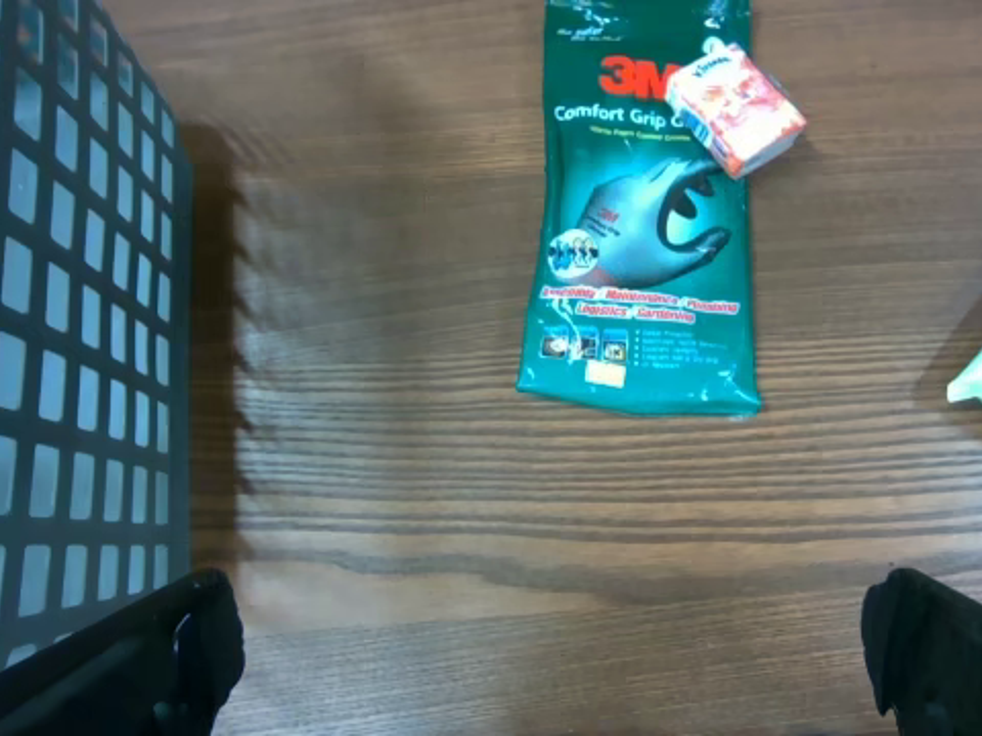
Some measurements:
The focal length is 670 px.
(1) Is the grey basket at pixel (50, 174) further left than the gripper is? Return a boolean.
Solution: True
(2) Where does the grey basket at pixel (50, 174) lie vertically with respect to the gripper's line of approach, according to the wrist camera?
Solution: 0.026 m up.
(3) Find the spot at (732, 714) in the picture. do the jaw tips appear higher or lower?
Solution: Higher.
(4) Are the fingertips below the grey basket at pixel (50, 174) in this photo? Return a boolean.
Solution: True.
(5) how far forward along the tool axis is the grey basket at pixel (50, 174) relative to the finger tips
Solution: 0.200 m.
